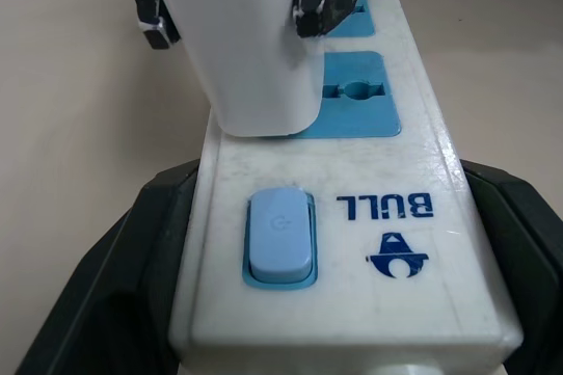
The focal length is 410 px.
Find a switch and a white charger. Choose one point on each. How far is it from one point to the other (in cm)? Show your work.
Switch: at (278, 237), depth ≈ 7.2 cm
White charger: at (233, 18), depth ≈ 6.4 cm
Difference across the image ≈ 3.7 cm
Depth difference = 7.2 − 6.4 = 0.8 cm
Distance = √(difference across the image² + depth difference²) = √(3.7² + 0.8²) = 3.8 cm
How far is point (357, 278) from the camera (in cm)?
7.0
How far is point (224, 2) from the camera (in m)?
0.06
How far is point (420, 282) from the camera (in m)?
0.07
